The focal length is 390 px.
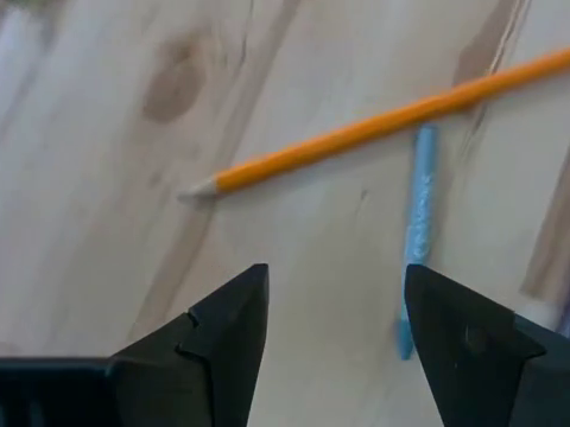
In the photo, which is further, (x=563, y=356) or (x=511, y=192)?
(x=511, y=192)

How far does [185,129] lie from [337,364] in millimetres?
102

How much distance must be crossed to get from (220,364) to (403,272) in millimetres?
97

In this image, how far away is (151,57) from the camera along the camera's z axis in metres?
0.145

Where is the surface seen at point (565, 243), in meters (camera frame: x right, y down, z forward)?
(0.112, 0.012, 0.146)

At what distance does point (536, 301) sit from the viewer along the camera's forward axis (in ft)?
0.470

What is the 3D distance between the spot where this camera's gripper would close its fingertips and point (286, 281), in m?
0.036

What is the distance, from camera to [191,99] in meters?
0.145

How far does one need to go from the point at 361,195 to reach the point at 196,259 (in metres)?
0.065

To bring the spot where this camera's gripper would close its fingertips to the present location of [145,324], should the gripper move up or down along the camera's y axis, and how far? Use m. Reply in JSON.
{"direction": "down", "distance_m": 0.019}

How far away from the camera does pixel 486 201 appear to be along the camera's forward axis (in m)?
0.146

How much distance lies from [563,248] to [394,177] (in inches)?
2.92

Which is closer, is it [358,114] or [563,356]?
[563,356]

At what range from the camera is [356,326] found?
0.460 ft

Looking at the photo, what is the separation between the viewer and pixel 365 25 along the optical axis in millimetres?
149

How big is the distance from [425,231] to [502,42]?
0.280 ft

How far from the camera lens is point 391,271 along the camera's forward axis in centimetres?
14.2

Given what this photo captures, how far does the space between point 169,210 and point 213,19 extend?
7.4 cm

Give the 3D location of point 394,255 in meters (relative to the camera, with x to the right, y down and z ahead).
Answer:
(0.042, 0.016, 0.143)

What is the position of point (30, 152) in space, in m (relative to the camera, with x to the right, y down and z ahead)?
(-0.090, -0.022, 0.141)

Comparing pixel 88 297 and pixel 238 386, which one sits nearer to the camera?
pixel 238 386

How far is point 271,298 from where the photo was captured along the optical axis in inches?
5.52

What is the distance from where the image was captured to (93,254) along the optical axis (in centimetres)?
13.9

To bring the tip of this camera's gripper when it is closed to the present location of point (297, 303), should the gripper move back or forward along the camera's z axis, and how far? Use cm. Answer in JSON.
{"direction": "forward", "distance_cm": 3.2}

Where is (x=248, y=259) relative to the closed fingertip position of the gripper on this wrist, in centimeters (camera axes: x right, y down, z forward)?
(-3.0, -0.3, 3.2)
